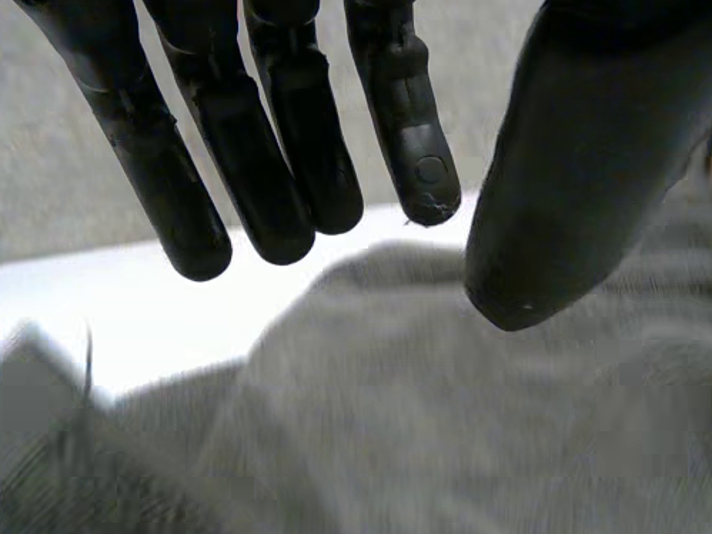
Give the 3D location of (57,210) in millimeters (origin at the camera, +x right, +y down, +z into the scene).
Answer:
(-330, -62, 626)

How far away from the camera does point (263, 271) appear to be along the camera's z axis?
1.771 feet

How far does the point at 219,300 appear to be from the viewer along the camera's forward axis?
1.593 ft

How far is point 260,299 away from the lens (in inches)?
18.82

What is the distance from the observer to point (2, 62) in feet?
1.867

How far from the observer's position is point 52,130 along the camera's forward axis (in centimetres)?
60.5

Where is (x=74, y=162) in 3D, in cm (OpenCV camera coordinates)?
(-31.0, -11.6, 62.4)

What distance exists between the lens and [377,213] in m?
0.791

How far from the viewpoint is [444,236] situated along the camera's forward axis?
659 mm

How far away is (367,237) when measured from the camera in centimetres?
66.5

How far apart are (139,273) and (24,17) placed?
0.282 metres

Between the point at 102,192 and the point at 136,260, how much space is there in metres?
0.101

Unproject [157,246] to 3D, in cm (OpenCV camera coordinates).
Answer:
(-23.1, -2.4, 65.9)

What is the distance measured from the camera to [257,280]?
1.705ft
